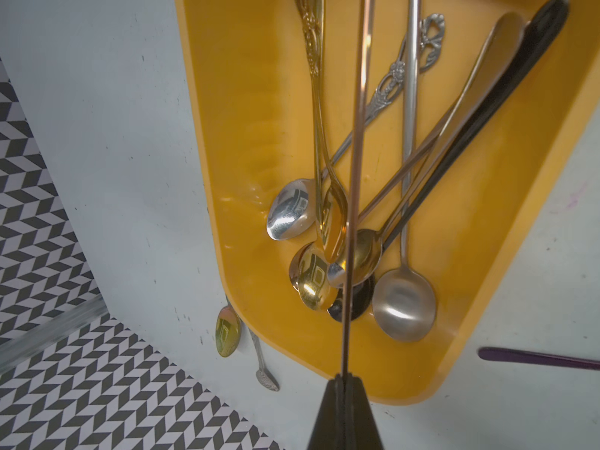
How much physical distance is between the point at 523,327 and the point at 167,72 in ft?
1.138

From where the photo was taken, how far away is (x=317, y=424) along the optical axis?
0.216 feet

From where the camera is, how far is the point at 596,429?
0.481ft

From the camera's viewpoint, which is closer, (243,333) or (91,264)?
(243,333)

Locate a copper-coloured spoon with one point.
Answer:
(357, 156)

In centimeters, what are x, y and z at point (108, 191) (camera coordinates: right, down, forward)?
(-27.8, -4.4, 41.8)

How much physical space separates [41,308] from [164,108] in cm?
61.6

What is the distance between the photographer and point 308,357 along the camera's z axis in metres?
0.178

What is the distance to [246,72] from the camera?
156 millimetres

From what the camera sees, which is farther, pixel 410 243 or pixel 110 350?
pixel 110 350

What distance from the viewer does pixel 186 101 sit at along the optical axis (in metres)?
0.255

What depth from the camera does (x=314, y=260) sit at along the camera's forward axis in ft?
0.612

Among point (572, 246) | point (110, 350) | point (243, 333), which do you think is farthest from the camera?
point (110, 350)

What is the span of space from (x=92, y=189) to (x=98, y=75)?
0.647ft

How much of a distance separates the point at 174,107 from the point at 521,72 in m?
0.273

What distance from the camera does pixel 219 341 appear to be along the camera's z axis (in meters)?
0.342

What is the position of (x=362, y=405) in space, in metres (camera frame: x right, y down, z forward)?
(0.019, 0.051, 0.071)

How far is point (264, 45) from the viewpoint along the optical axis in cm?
15.8
